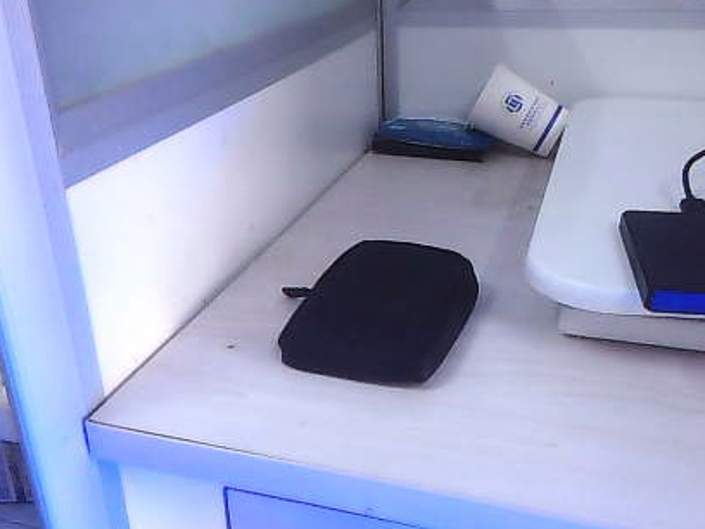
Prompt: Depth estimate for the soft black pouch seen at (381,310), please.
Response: Depth: 501 mm.

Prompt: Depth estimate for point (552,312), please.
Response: Depth: 542 mm.

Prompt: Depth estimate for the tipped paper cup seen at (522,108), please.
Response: Depth: 826 mm.

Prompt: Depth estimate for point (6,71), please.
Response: Depth: 357 mm.

